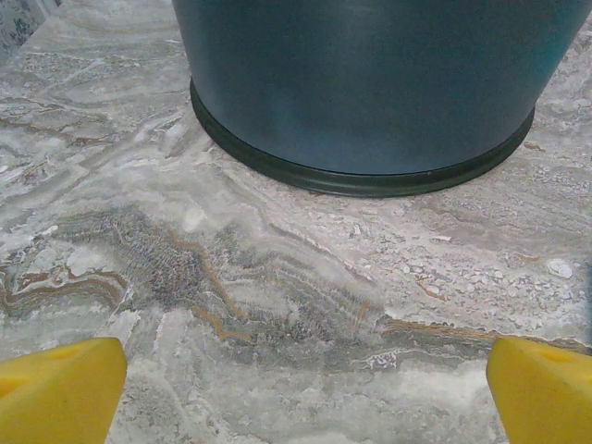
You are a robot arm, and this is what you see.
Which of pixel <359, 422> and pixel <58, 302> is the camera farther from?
pixel <58, 302>

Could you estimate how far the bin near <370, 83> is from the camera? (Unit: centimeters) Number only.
14

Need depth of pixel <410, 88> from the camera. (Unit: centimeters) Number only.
15

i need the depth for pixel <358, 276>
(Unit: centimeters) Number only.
17

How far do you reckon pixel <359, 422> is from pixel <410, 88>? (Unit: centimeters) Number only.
13

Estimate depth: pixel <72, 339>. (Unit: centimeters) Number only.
15

